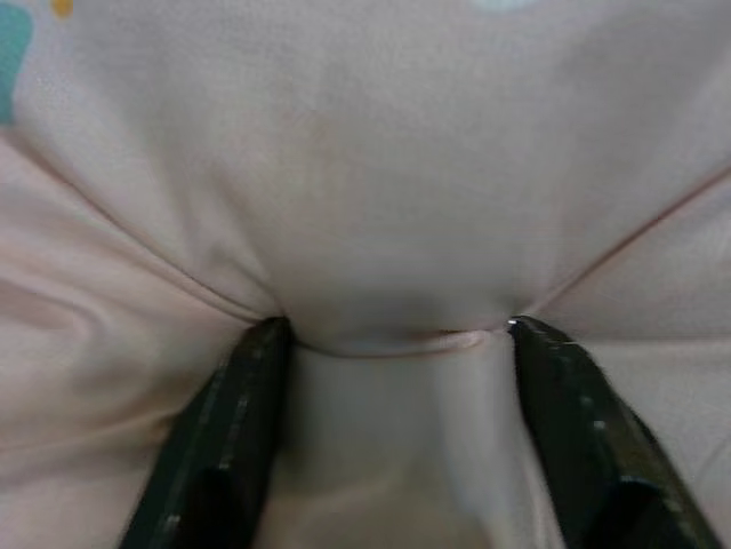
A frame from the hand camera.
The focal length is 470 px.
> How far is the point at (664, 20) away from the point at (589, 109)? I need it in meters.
0.015 m
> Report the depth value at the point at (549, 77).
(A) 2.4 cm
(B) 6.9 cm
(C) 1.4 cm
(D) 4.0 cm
(B)
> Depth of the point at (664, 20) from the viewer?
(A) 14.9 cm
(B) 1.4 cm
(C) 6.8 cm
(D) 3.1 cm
(C)
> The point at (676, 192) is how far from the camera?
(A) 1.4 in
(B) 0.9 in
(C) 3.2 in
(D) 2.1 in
(C)
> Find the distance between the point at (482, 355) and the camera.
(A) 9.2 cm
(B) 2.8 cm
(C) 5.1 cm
(A)
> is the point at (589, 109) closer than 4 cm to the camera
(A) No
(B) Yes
(A)
